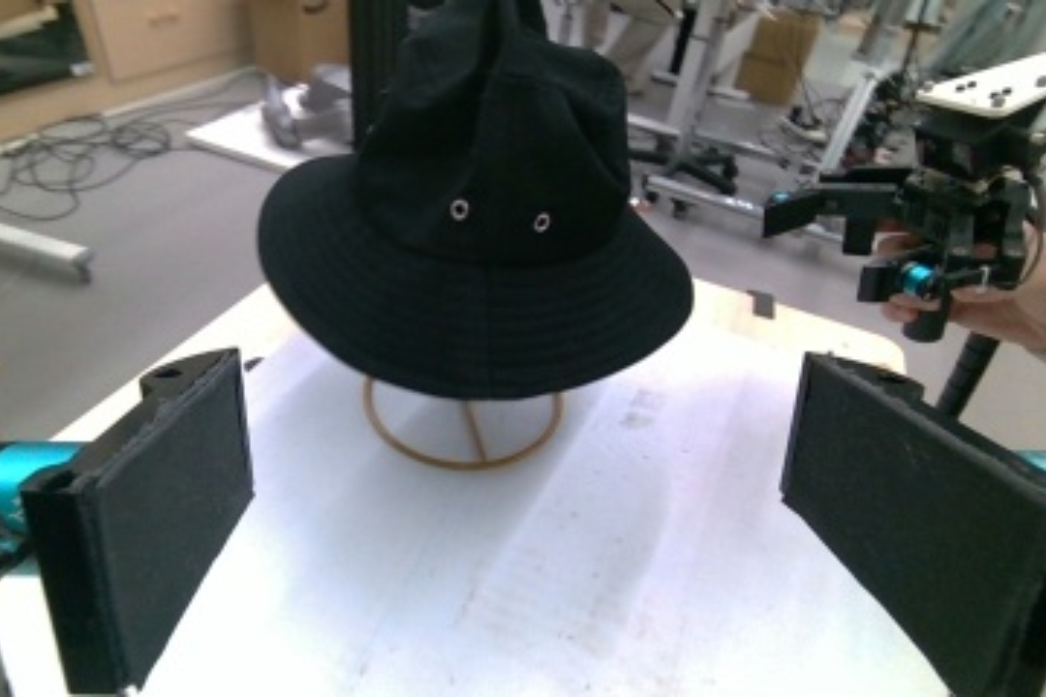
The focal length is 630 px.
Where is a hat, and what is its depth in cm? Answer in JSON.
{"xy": [477, 219], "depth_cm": 30.4}
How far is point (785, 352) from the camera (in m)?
0.581
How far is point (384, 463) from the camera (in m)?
0.455
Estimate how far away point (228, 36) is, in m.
2.877
